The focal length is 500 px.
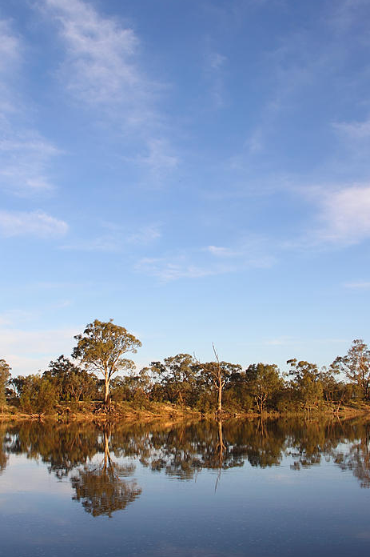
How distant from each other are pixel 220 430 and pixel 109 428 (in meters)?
12.2

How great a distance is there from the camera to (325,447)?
32669mm

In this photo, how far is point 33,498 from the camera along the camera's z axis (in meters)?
17.1

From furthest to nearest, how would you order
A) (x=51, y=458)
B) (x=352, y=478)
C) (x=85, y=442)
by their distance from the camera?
(x=85, y=442) > (x=51, y=458) > (x=352, y=478)

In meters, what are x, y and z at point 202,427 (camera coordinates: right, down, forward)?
(1.98, 17.22, 56.82)

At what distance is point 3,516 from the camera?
14702 mm

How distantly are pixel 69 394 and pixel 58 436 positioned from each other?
37.2 metres

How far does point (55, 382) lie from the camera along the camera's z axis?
77.9m

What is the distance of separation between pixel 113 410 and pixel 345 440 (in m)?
40.7

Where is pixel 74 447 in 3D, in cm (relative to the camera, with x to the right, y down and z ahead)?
(-731, 1130, 3263)

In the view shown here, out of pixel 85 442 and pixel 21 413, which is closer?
pixel 85 442

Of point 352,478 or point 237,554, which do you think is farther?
point 352,478

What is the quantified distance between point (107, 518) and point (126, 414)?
5960 cm

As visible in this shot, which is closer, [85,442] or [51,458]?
[51,458]

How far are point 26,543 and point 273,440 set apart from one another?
2912 cm

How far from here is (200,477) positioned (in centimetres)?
2146

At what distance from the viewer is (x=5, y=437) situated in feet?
132

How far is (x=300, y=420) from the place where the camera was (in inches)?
2903

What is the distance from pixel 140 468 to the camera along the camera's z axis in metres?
23.9

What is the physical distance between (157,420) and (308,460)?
49.7m

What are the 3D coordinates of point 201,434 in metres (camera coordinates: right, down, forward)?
(1.50, 14.28, 44.94)

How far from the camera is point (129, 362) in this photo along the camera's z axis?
239ft

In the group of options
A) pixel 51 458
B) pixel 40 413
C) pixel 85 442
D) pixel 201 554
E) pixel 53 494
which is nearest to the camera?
pixel 201 554
